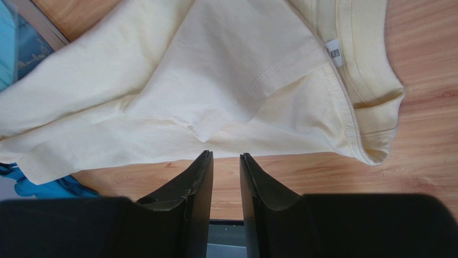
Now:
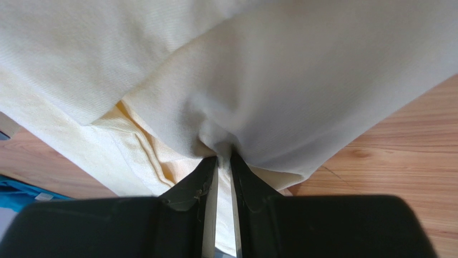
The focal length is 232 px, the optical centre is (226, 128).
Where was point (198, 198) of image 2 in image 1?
on the gripper
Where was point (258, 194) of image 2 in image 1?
on the gripper
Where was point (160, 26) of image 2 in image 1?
out of view
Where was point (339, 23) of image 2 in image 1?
out of view
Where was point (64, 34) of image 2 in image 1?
out of view
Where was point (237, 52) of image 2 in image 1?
out of view
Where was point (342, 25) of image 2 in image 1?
out of view
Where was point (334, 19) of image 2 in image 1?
out of view
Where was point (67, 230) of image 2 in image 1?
on the gripper
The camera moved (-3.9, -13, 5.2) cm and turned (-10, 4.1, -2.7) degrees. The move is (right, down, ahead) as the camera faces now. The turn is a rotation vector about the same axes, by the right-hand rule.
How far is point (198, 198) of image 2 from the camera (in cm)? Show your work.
In image 1: it moves with the camera, so can't triangulate
Depth by eye ≈ 7.5 cm
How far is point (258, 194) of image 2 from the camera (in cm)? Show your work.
In image 1: it moves with the camera, so can't triangulate
Depth by eye ≈ 8.0 cm
